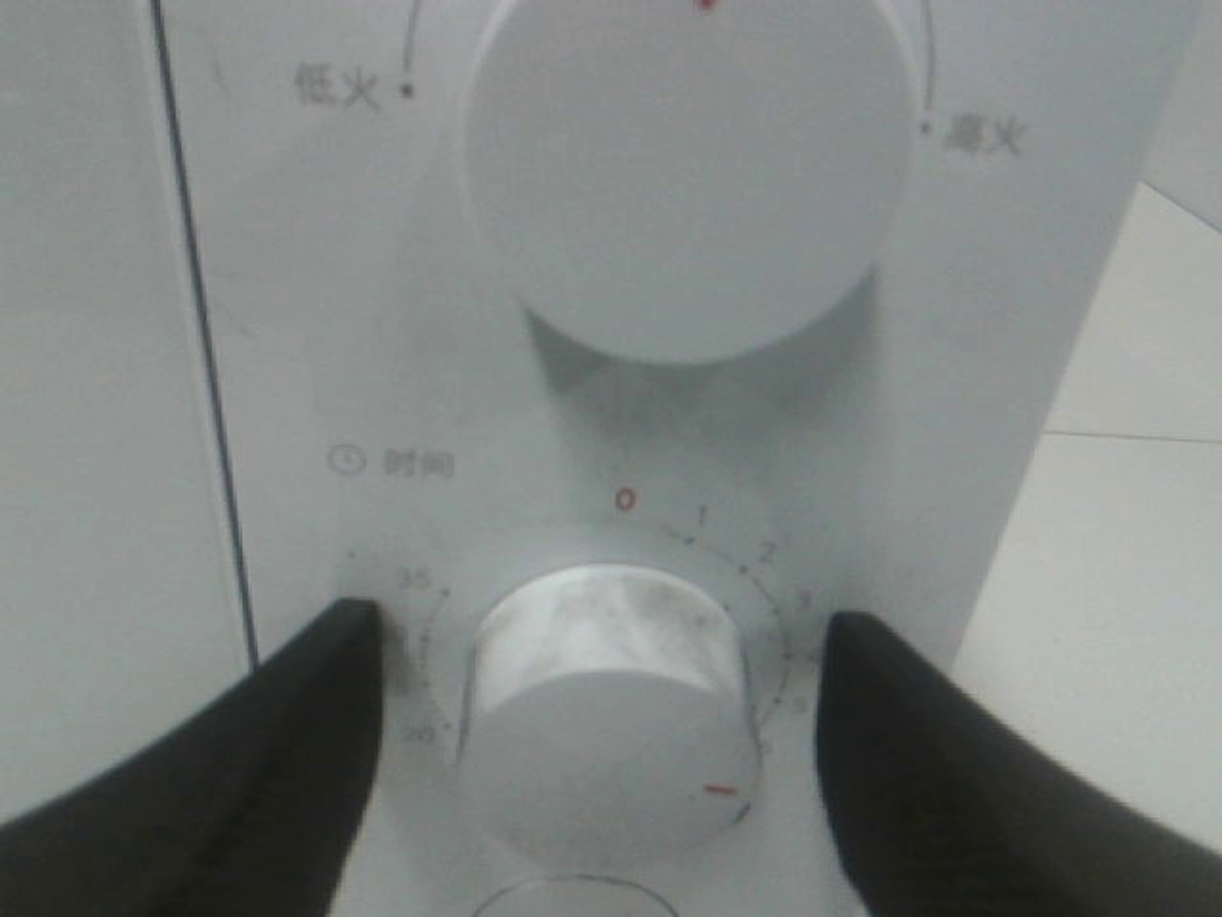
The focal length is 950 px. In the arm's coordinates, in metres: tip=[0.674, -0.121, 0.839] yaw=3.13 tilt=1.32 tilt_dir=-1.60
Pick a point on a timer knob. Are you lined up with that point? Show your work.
Timer knob: at (611, 717)
Where the gripper would land if lowered straight down: (612, 671)
Error right in the picture ≈ -0.001 m
Error up in the picture ≈ -0.011 m
Picture right, in the arm's axes = (cos(yaw), sin(yaw)) = (cos(3.13), sin(3.13)) = (-1.000, 0.012)
Picture up, in the arm's axes = (-sin(yaw), cos(yaw)) = (-0.012, -1.000)
Move = error right · picture right + error up · picture up = -0.001 · (-1.000, 0.012) + (-0.011) · (-0.012, -1.000) = (0.001, 0.011) m
New position = tip + move = (0.674, -0.121) + (0.001, 0.011) = (0.675, -0.110) m
Length of the move = √(0.001² + 0.011²) = 0.011 m
Lined up (within 0.02 m)? 0.011 < 0.02, so yes
